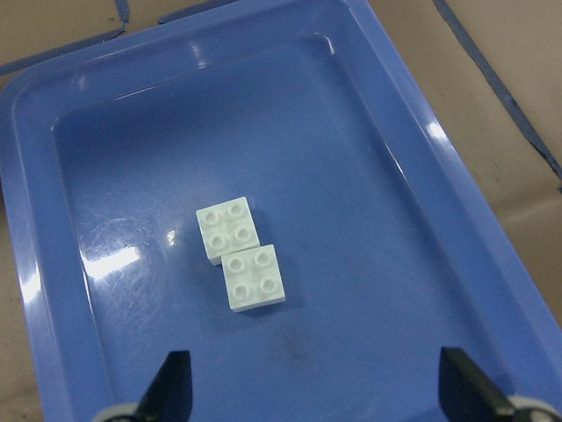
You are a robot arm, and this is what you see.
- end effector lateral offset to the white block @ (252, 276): left by 0.031 m
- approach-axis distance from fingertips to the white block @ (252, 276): 0.097 m
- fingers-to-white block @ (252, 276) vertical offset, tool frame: up by 0.006 m
